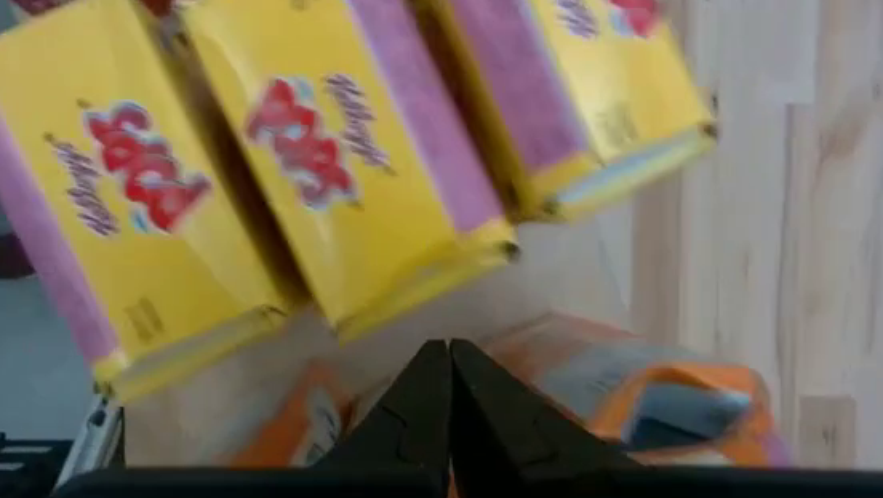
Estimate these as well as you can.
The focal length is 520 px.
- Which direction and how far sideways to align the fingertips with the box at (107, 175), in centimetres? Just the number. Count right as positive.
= -6.3
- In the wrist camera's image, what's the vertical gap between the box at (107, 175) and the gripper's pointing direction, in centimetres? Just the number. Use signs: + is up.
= +4.0
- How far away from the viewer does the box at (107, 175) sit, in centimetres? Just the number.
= 9.3
